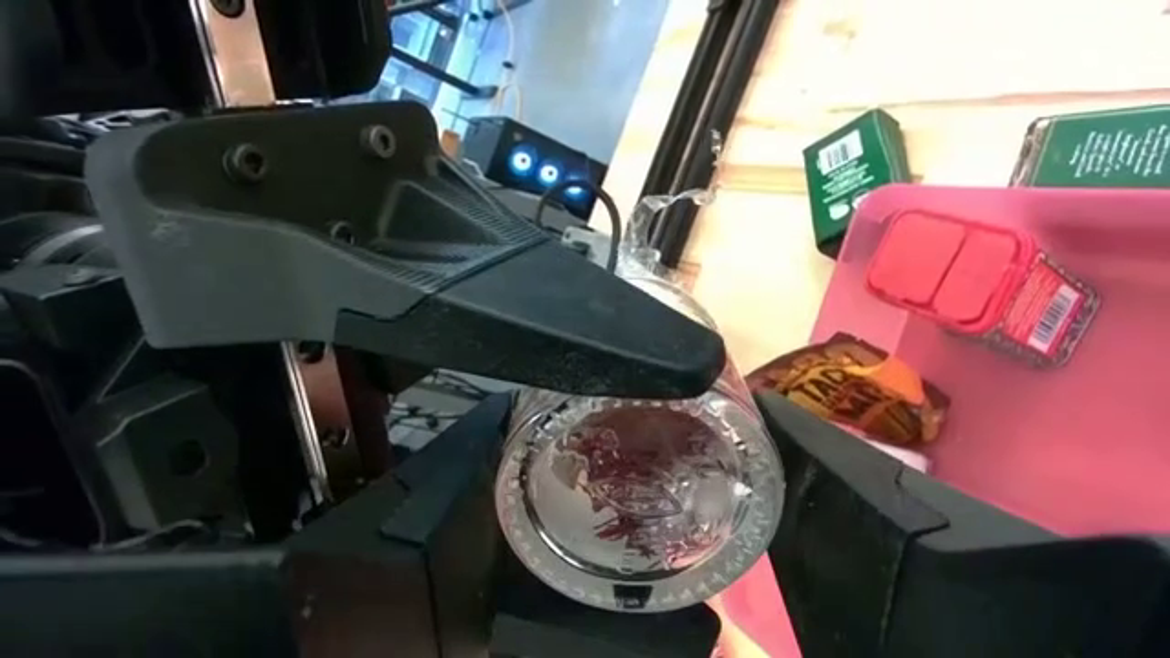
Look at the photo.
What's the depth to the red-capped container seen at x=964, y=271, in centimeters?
approximately 25.5 cm
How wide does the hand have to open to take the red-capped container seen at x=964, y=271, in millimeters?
approximately 47 mm
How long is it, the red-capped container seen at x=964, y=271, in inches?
approximately 4.0 in
